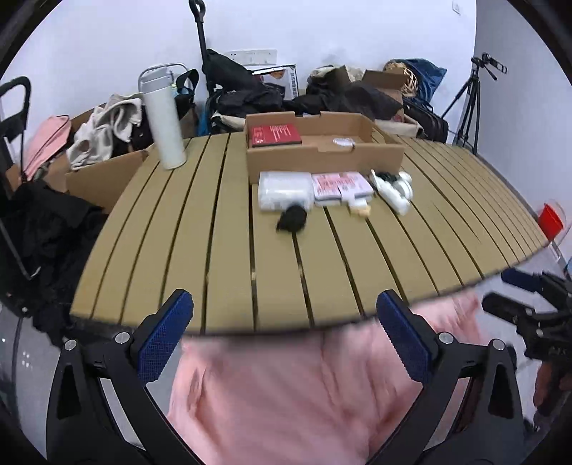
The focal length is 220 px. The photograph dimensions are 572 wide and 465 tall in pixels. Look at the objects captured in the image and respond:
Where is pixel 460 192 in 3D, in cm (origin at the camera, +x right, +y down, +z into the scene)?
(43.0, -8.5, 40.4)

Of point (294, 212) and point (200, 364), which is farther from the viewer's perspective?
point (294, 212)

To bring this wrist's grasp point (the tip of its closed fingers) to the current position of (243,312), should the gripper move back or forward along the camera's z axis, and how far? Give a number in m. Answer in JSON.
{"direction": "forward", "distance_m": 0.095}

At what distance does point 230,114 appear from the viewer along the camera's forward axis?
0.657 metres

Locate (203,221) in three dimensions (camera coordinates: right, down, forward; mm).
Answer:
(-123, -9, 323)

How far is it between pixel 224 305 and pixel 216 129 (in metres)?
0.621

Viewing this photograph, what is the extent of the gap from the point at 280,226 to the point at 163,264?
0.565 ft

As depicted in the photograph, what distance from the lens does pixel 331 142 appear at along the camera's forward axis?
51.3 cm

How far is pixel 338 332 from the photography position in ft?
0.715

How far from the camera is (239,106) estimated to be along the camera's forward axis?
2.113 ft

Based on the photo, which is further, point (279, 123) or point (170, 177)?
point (279, 123)

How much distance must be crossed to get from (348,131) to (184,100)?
0.588 meters

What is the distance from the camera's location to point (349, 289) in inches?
9.71

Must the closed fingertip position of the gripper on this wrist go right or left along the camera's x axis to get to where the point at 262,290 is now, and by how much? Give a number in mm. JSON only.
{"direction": "left", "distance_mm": 24}

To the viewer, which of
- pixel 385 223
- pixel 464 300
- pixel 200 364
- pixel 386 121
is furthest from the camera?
pixel 386 121

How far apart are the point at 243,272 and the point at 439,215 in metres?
0.364

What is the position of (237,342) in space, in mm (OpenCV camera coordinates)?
(-51, 125, 213)

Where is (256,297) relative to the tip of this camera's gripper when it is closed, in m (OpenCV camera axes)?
(-0.031, 0.045, 0.112)

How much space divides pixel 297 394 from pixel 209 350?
0.108m

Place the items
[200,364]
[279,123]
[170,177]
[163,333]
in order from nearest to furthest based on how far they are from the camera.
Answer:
[163,333] → [200,364] → [170,177] → [279,123]

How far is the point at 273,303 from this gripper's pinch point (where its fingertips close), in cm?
11.7

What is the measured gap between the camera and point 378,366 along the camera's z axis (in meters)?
0.160

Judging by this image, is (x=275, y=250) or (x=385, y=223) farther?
(x=385, y=223)

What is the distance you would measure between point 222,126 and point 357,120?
0.426 m

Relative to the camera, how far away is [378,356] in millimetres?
167

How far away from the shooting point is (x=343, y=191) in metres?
0.345

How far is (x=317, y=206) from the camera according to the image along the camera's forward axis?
0.348m
